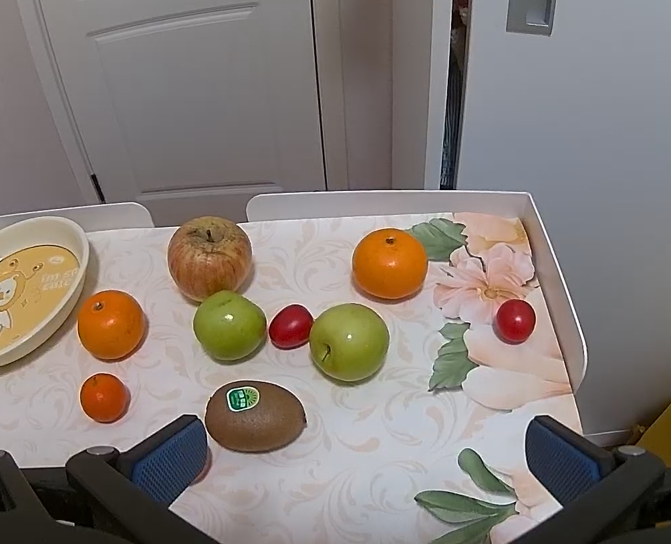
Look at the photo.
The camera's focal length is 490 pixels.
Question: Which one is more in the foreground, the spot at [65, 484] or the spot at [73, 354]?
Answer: the spot at [65, 484]

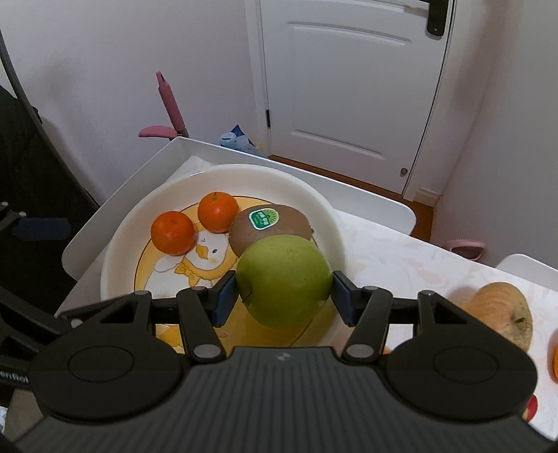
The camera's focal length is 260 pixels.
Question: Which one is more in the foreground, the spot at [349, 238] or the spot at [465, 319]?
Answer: the spot at [465, 319]

